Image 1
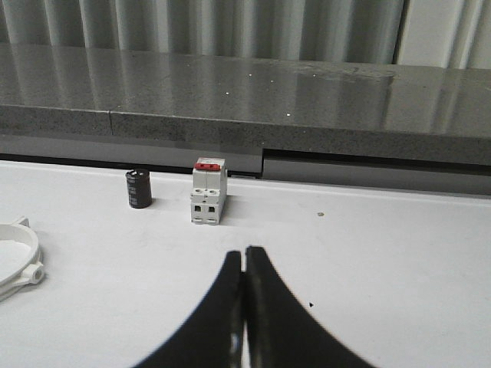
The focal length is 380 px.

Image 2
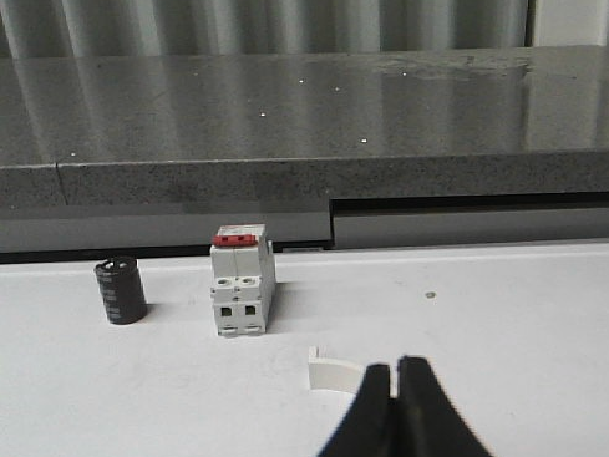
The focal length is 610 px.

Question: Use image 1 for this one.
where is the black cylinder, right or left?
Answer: left

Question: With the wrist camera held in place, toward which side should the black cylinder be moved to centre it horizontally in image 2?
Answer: right

